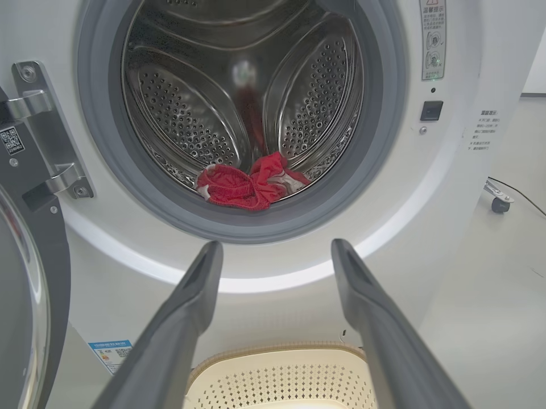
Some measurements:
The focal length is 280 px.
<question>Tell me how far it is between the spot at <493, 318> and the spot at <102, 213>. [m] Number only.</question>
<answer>0.754</answer>
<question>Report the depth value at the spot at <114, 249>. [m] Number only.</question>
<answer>0.319</answer>
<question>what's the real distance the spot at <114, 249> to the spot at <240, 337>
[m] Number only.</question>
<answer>0.237</answer>
